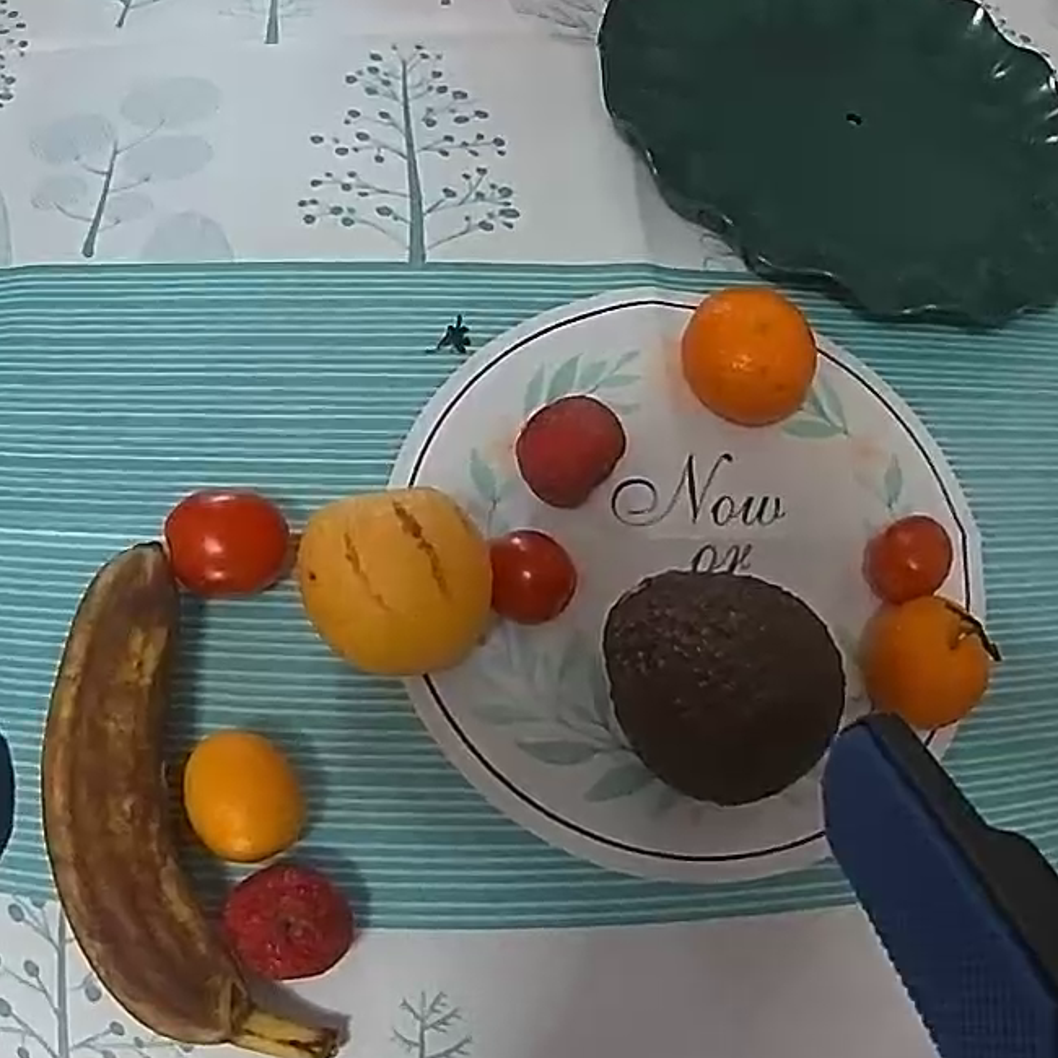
Prompt: Toward the large yellow fruit located at (391, 572) in the image: is the banana located at (129, 902) moved up or down? Format: JSON
Response: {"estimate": "up"}

Prompt: Given a 10 cm finger opening, is the large yellow fruit located at (391, 572) too wide? Format: JSON
Response: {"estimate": false}

Prompt: State which way the banana located at (129, 902) must move sideways for it to be horizontally centred in the photo. Format: JSON
Response: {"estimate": "right"}

Prompt: right or left: where does the banana located at (129, 902) have to go to get to the large yellow fruit located at (391, 572)? Format: JSON
Response: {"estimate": "right"}

